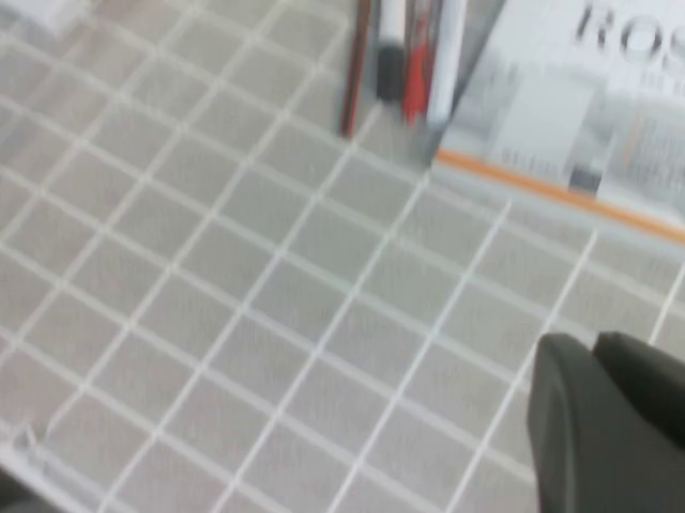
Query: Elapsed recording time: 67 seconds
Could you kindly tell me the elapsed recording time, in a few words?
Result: 67 seconds
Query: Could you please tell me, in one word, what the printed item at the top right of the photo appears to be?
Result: Book
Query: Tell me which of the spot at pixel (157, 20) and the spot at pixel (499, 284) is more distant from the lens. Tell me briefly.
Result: It's the spot at pixel (157, 20).
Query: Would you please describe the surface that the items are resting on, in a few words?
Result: A grey surface with a light grid
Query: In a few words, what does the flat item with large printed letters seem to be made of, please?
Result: Paper or card
